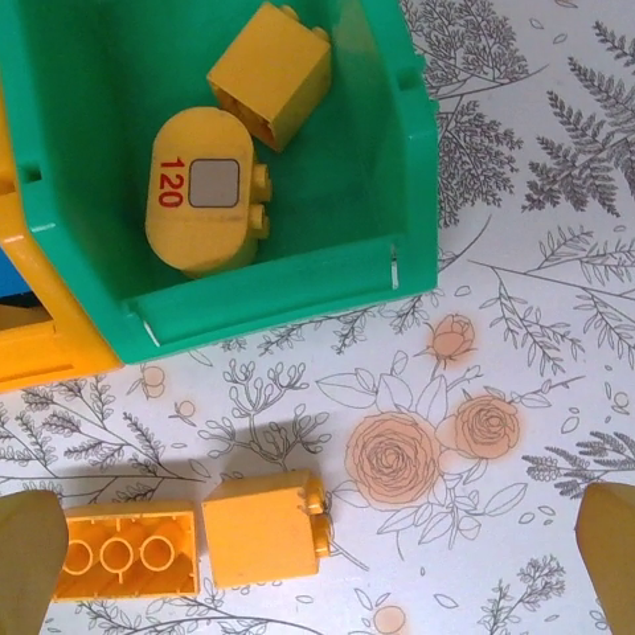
With respect to the fingers, the small orange plastic lego brick at (266,523) is located on the left.
The lateral move that lines the hand up with the green bin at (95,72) is 9.0 centimetres to the left.
In the gripper's frame, the green bin sits relative to its pointing line, up or down, at 7.4 centimetres up.
The gripper's vertical error to the small orange plastic lego brick at (266,523), expressed in its own frame, is 7.4 centimetres down.
Along the tool axis, the small orange plastic lego brick at (266,523) sits beyond the tool tip by 6.7 centimetres.
The gripper's remaining advance to be level with the green bin is 16.3 centimetres.
